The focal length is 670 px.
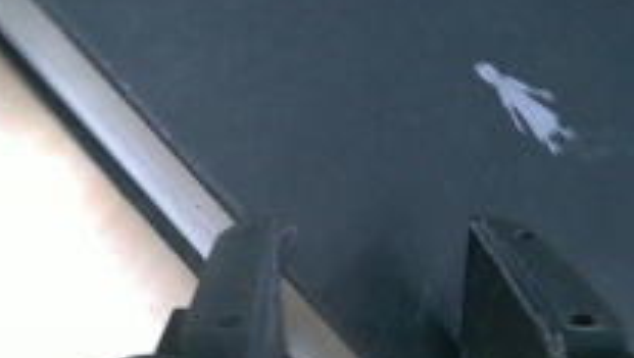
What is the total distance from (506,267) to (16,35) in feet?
0.390

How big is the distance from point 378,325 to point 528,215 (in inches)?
1.59

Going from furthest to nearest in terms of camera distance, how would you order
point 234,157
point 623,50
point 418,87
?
point 623,50 > point 418,87 > point 234,157

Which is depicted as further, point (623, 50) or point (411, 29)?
point (623, 50)

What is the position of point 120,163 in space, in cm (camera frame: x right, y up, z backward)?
(-4.2, 0.3, -14.3)

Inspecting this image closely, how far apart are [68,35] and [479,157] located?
7.3cm

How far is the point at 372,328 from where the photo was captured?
0.096m

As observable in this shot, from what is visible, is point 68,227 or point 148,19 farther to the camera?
point 68,227

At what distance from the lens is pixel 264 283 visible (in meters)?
0.079

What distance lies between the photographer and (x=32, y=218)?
0.134 metres

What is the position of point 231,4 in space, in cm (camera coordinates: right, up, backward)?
(-1.5, 3.0, -11.7)

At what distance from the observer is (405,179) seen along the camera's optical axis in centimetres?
11.2

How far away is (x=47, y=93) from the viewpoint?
0.480ft

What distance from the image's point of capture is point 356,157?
0.361 ft

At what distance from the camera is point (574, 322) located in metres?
0.071

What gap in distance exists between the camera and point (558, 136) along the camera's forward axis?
0.135m

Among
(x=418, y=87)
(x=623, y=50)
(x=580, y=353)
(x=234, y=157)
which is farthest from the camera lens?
(x=623, y=50)

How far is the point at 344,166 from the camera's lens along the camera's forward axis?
10.8cm

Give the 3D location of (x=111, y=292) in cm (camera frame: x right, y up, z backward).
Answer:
(-4.2, -2.3, -13.3)

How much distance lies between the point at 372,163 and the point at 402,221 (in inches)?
0.44

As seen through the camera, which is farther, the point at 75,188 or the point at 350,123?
the point at 75,188

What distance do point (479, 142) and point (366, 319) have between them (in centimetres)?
4.6

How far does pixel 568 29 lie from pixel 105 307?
0.120 meters
